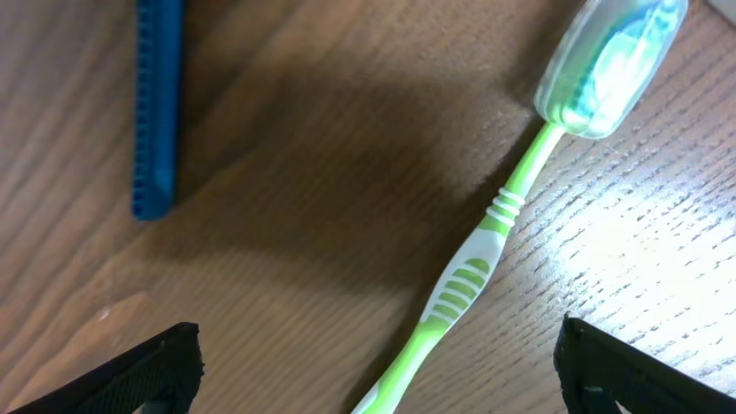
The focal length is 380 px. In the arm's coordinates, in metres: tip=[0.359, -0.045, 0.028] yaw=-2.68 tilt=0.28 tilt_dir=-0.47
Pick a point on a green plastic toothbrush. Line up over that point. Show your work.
Green plastic toothbrush: pixel (616, 40)
Spot straight below the gripper: (387, 278)
Gap right in the image: about 0.054 m
Gap up in the image: about 0.073 m
Image right, in the arm's axes = (cos(yaw), sin(yaw)) = (cos(-2.68), sin(-2.68)) = (-0.895, -0.445)
Image up, in the arm's axes = (-sin(yaw), cos(yaw)) = (0.445, -0.895)
Move = gap right * image right + gap up * image up = 0.054 * (-0.895, -0.445) + 0.073 * (0.445, -0.895) = (-0.016, -0.089) m
Target = tip + move = (0.359, -0.045) + (-0.016, -0.089) = (0.343, -0.134) m
Distance to move = sqrt((-0.016)^2 + (-0.089)^2) = 0.090 m
Lined up already (within 0.02 m)? 0.090 >= 0.02, so no
